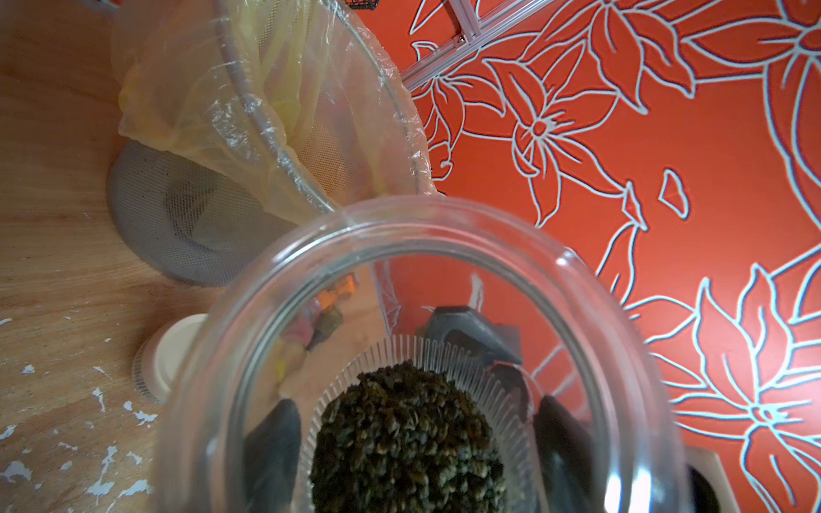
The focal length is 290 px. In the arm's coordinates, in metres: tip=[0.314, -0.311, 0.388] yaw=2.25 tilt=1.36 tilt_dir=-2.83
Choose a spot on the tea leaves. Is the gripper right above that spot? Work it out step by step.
Tea leaves: at (404, 443)
Going straight down, the gripper lands at: (41, 466)
Gap right in the image ≈ -0.018 m (measured in the arm's xy plane; from this camera angle, the point appears right of the landing spot)
Gap up in the image ≈ -0.011 m (measured in the arm's xy plane; from this camera angle, the point appears above the landing spot)
Image right, in the arm's axes = (cos(yaw), sin(yaw)) = (cos(2.25), sin(2.25)) = (-0.628, 0.778)
Image up, in the arm's axes = (-sin(yaw), cos(yaw)) = (-0.778, -0.628)
Move = gap right × image right + gap up × image up = -0.018 × (-0.628, 0.778) + (-0.011) × (-0.778, -0.628) = (0.020, -0.007) m
Target = tip + move = (0.314, -0.311) + (0.020, -0.007) = (0.334, -0.318) m
Distance to move = √(0.020² + (-0.007)²) = 0.021 m
Lined up (within 0.02 m)? 0.021 ≥ 0.02, so no
